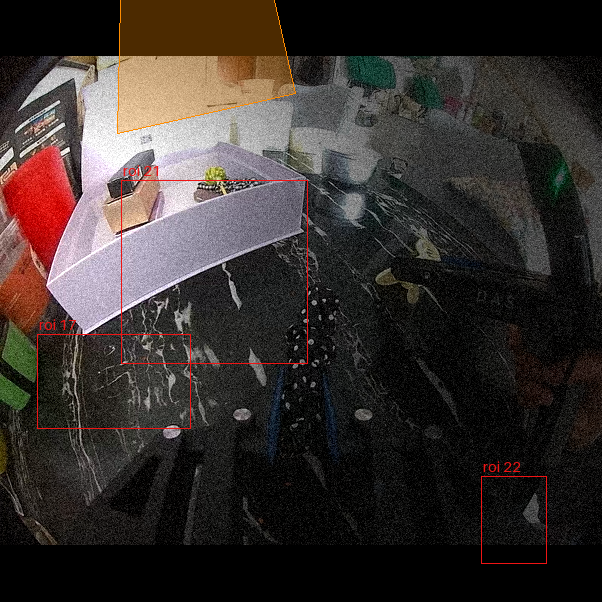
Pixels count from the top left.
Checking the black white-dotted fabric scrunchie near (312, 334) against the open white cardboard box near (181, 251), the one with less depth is the black white-dotted fabric scrunchie.
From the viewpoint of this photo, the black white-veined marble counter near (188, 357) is 131 millimeters away.
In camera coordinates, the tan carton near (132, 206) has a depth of 164 millimeters.
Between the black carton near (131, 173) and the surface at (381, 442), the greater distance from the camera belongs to the black carton near (131, 173).
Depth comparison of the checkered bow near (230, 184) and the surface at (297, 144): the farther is the surface at (297, 144).
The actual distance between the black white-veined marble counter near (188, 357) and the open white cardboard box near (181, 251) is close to 77 millimeters.
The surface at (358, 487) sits 94 millimeters from the camera.
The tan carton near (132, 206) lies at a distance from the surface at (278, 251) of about 156 millimeters.
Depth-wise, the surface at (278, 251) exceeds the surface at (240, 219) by 33 millimeters.
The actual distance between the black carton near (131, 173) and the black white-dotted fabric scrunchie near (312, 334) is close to 220 millimeters.
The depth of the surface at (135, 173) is 156 millimeters.
